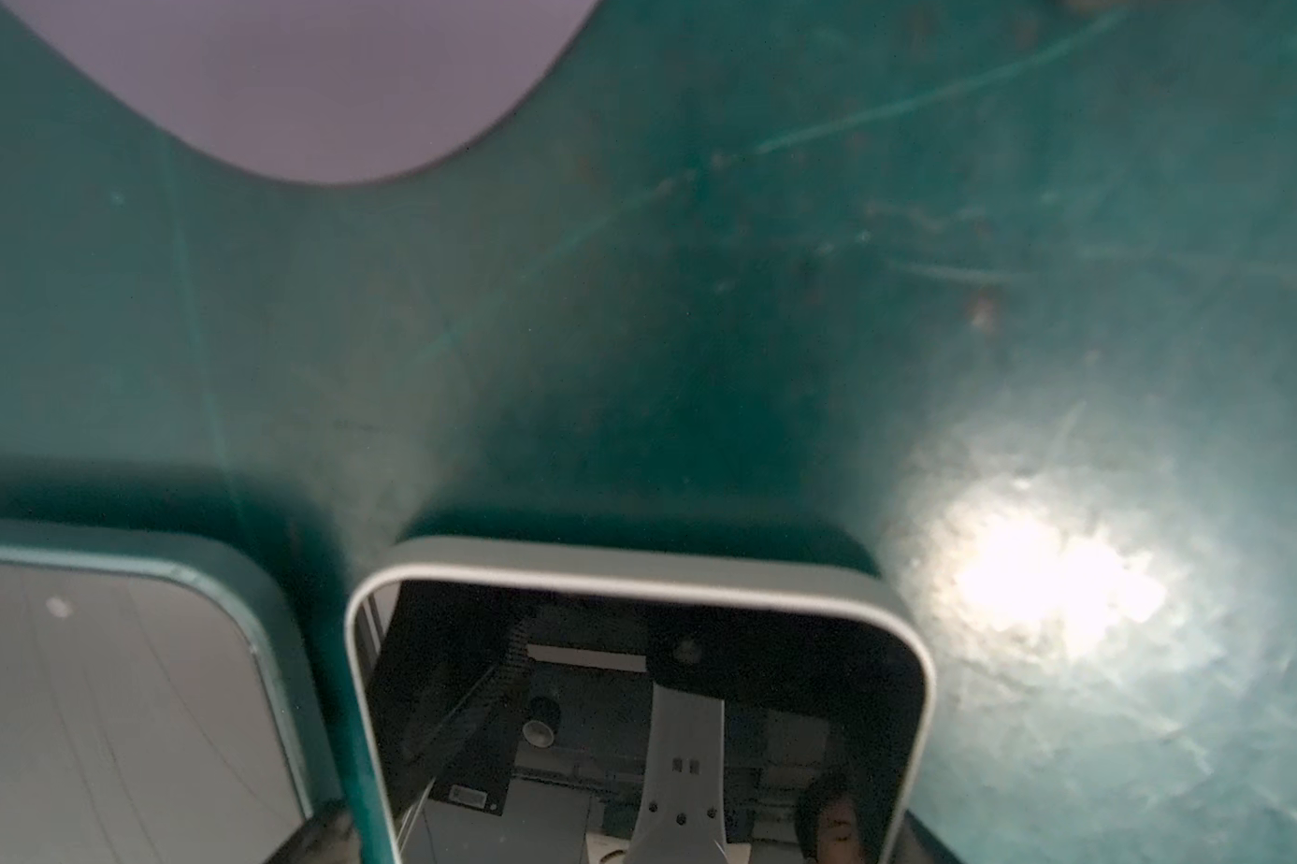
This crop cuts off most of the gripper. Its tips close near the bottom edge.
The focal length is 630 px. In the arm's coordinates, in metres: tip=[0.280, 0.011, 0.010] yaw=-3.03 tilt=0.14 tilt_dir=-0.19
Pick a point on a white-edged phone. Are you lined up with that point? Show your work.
White-edged phone: pixel (644, 723)
Where the gripper would land: (602, 842)
Offset right in the image ≈ 0.006 m
Offset up in the image ≈ 0.023 m
Image right, in the arm's axes = (cos(yaw), sin(yaw)) = (cos(-3.03), sin(-3.03)) = (-0.994, -0.111)
Image up, in the arm's axes = (-sin(yaw), cos(yaw)) = (0.111, -0.994)
Move = offset right × image right + offset up × image up = 0.006 × (-0.994, -0.111) + 0.023 × (0.111, -0.994) = (-0.003, -0.024) m
Target = tip + move = (0.280, 0.011) + (-0.003, -0.024) = (0.277, -0.013) m
Length of the move = √((-0.003)² + (-0.024)²) = 0.024 m
Lined up (within 0.02 m)? 0.024 ≥ 0.02, so no
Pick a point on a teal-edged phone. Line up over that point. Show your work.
Teal-edged phone: pixel (41, 723)
Where the gripper would land: (602, 842)
Offset right in the image ≈ -0.087 m
Offset up in the image ≈ 0.014 m
Image right, in the arm's axes = (cos(yaw), sin(yaw)) = (cos(-3.03), sin(-3.03)) = (-0.994, -0.111)
Image up, in the arm's axes = (-sin(yaw), cos(yaw)) = (0.111, -0.994)
Move = offset right × image right + offset up × image up = -0.087 × (-0.994, -0.111) + 0.014 × (0.111, -0.994) = (0.088, -0.004) m
Target = tip + move = (0.280, 0.011) + (0.088, -0.004) = (0.368, 0.007) m
Length of the move = √(0.088² + (-0.004)²) = 0.088 m
Lined up before the move (within 0.02 m)? 0.088 ≥ 0.02, so no
